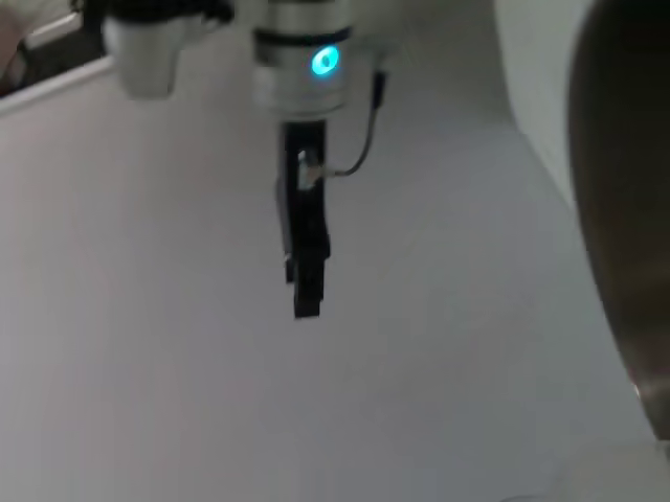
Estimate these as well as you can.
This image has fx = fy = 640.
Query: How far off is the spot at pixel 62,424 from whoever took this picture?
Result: About 26.6 in
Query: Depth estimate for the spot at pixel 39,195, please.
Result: About 34.3 in
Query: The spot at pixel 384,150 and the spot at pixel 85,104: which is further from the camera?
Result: The spot at pixel 85,104
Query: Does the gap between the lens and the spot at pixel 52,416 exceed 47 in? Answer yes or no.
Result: No
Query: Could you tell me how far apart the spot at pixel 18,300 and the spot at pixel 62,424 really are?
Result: About 7.3 in
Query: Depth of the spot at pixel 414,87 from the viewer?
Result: About 31.5 in
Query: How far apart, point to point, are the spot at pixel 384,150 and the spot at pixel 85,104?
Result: About 18.8 in
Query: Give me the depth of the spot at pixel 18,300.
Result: About 30.7 in
